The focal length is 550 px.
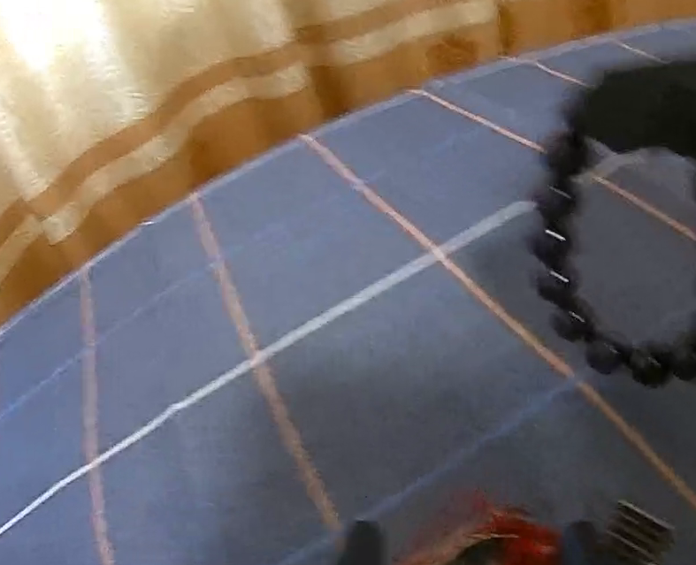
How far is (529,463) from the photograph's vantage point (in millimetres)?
148

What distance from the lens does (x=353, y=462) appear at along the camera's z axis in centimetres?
17.0

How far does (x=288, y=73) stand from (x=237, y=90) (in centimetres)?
8.8

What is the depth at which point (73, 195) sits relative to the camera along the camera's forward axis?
61.4cm

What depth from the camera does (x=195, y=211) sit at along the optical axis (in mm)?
356

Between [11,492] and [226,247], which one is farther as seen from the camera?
[226,247]

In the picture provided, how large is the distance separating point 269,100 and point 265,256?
486 mm

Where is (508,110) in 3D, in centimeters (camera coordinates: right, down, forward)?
(9.8, -11.7, 33.5)

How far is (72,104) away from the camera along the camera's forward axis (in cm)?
58.2

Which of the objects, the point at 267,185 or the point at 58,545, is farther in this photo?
the point at 267,185

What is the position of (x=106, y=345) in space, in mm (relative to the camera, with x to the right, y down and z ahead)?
(-136, 28, 283)

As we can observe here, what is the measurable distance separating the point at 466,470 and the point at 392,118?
277 millimetres

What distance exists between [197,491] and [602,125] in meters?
0.17

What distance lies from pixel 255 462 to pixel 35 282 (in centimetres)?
64.9

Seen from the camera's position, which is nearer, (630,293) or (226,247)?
(630,293)

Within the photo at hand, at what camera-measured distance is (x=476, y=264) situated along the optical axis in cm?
22.5

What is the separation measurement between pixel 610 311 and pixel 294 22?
62.1cm

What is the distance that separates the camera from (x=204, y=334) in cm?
25.4

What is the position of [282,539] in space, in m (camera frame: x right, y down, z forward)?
(-0.023, 0.079, 0.157)

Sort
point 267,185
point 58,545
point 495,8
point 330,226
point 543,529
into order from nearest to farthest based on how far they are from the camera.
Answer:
point 543,529, point 58,545, point 330,226, point 267,185, point 495,8

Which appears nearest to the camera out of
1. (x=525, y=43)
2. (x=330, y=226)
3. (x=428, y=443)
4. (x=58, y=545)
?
(x=428, y=443)

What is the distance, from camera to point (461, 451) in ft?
0.52

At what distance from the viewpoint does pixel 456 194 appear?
0.27 metres
